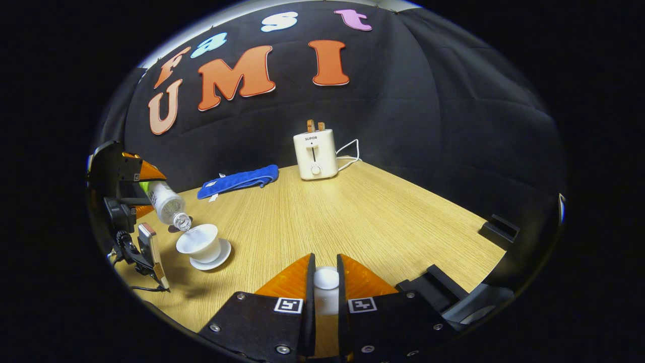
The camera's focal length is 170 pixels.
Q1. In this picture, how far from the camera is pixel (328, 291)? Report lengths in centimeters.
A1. approximately 9.2 cm

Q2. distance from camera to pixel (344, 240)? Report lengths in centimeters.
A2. approximately 23.7 cm

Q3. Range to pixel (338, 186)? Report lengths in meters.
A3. approximately 0.464 m

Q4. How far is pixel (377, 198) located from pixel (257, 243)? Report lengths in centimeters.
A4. approximately 27.4 cm

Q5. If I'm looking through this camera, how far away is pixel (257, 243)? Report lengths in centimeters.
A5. approximately 25.3 cm

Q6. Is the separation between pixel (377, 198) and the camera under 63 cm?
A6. yep

